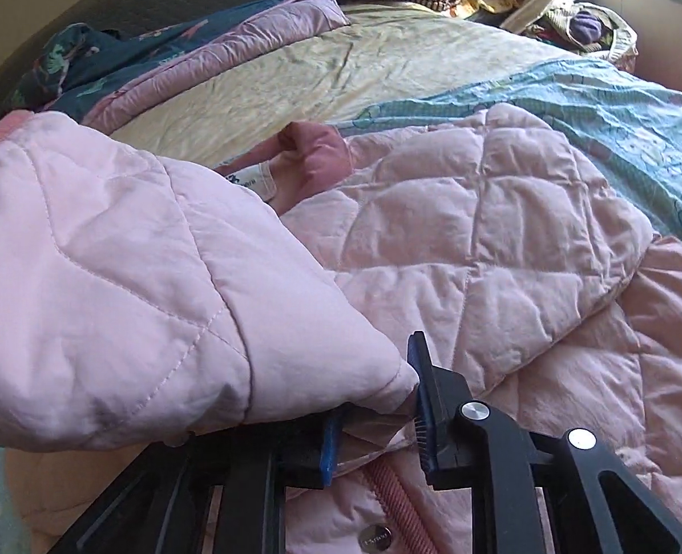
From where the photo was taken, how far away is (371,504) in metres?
0.135

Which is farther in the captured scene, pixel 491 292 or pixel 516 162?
pixel 516 162

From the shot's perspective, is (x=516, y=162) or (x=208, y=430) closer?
(x=208, y=430)

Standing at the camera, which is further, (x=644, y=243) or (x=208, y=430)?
(x=644, y=243)

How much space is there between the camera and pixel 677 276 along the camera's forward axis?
0.143 meters

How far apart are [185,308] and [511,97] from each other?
0.477 meters

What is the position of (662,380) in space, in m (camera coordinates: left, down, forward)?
(-0.165, 0.058, 0.119)

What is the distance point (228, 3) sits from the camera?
1.247m

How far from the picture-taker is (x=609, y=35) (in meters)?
0.854

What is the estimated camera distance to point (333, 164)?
0.940 feet

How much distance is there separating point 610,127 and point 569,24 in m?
1.219

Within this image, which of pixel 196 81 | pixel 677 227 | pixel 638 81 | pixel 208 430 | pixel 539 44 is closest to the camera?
pixel 208 430

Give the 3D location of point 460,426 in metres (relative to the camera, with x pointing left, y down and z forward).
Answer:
(-0.027, 0.035, 0.072)

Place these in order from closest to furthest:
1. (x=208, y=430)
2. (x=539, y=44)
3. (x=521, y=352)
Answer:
(x=208, y=430)
(x=521, y=352)
(x=539, y=44)

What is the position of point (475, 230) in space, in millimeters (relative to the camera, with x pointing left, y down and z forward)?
(-76, -26, 187)

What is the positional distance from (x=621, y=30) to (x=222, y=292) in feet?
5.615

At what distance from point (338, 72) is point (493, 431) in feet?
2.167

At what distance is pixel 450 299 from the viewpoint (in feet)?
0.524

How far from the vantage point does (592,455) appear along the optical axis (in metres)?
0.052

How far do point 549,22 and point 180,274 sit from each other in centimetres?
167.0

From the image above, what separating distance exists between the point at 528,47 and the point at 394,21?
0.445 m

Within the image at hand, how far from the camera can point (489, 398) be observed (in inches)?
5.95

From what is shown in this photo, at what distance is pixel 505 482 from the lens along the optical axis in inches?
2.05
